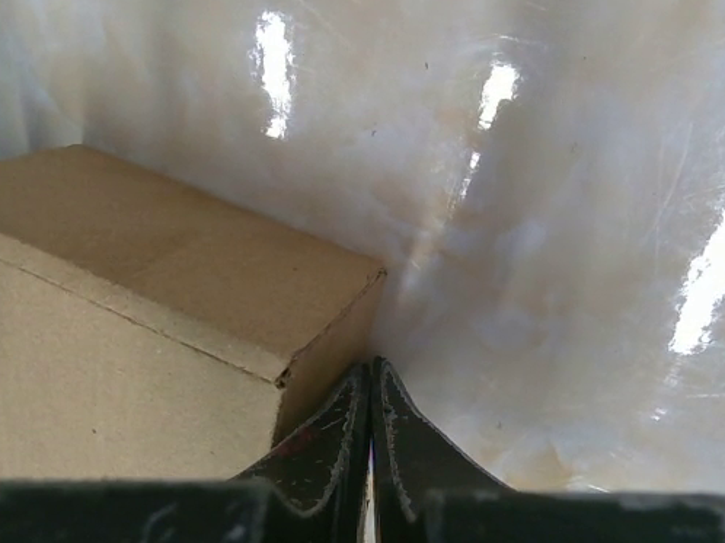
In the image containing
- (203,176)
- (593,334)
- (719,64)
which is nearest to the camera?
(719,64)

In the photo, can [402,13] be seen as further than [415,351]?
No

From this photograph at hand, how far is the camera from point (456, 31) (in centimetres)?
11.3

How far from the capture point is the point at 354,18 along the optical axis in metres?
0.120

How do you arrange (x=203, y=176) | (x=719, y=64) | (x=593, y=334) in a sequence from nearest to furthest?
(x=719, y=64) → (x=593, y=334) → (x=203, y=176)

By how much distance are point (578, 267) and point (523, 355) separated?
26 mm

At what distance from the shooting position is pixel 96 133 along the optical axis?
156mm

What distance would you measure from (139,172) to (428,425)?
10.1 cm

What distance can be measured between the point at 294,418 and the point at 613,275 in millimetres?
72

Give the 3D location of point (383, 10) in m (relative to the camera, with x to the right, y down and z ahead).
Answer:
(0.004, -0.053, 0.117)

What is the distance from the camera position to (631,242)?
11.5cm

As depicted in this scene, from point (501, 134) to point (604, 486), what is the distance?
3.58 inches

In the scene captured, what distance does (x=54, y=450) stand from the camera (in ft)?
0.418

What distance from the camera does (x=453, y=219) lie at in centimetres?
12.8

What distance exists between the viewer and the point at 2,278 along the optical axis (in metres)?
0.113

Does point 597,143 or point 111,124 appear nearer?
point 597,143

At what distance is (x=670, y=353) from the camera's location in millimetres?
120

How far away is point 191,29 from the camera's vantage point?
0.442ft

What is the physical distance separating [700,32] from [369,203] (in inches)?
2.86

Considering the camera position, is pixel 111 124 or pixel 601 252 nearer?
pixel 601 252

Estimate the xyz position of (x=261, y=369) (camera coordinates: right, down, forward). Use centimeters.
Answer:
(-1.7, 1.7, 9.7)

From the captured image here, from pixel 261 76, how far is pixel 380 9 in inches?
1.26

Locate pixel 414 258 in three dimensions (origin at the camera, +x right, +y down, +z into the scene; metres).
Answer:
(0.012, -0.003, 0.135)
